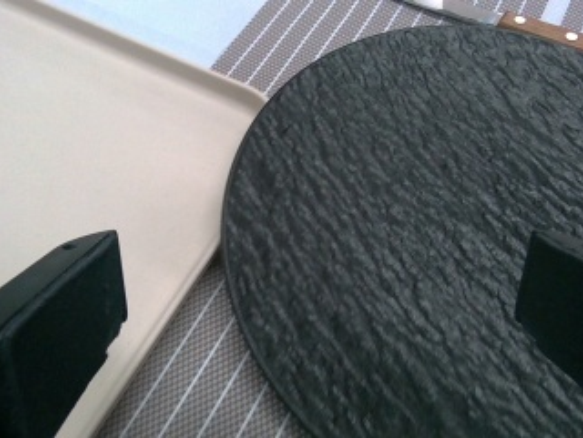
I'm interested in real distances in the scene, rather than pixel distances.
[INFO] distance pixel <330, 378> to pixel <301, 218>: 63 millimeters.
[INFO] pixel <330, 378> observed depth: 135 millimeters.
[INFO] additional distance pixel <523, 232> beyond pixel <308, 389>: 35 millimeters.
[INFO] depth to pixel <82, 33>: 230 millimeters.
[INFO] pixel <398, 300> depth (from camera): 153 millimeters.
[INFO] shallower of pixel <255, 19> and pixel <301, 218>: Pixel <301, 218>.
